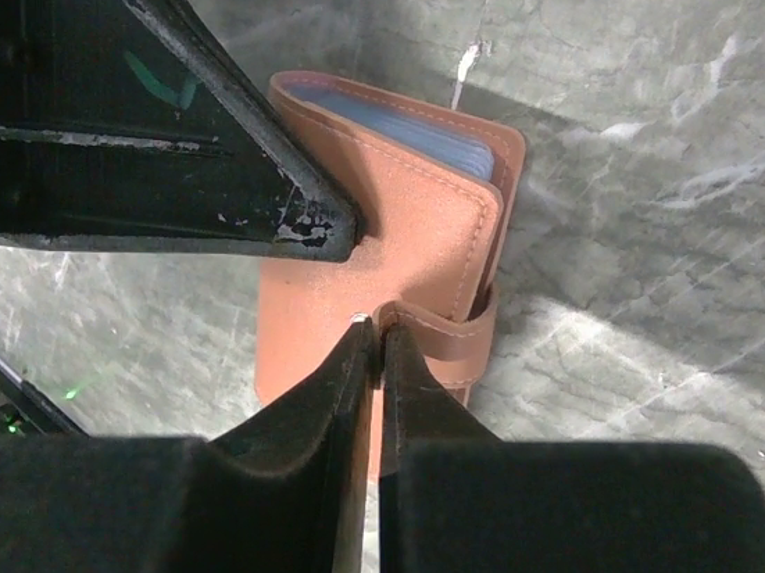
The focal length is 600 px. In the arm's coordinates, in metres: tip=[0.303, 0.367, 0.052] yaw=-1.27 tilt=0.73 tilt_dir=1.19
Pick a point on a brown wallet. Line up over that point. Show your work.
Brown wallet: at (415, 276)
Going straight down, the gripper lands at: (456, 280)
Gap right in the image ~ 0.005 m (as if seen from straight overhead; perspective puts the point's pixel left of the landing spot)
Gap up in the image ~ 0.014 m
Image right, in the arm's axes = (cos(yaw), sin(yaw)) = (cos(-1.27), sin(-1.27)) = (0.296, -0.955)
Image up, in the arm's axes = (-sin(yaw), cos(yaw)) = (0.955, 0.296)
Move = gap right * image right + gap up * image up = 0.005 * (0.296, -0.955) + 0.014 * (0.955, 0.296) = (0.015, -0.001) m
New position = tip + move = (0.303, 0.367) + (0.015, -0.001) = (0.318, 0.366) m
Length of the move = sqrt(0.015**2 + (-0.001)**2) = 0.015 m
Lined up before the move (within 0.02 m)? 0.015 < 0.02, so yes
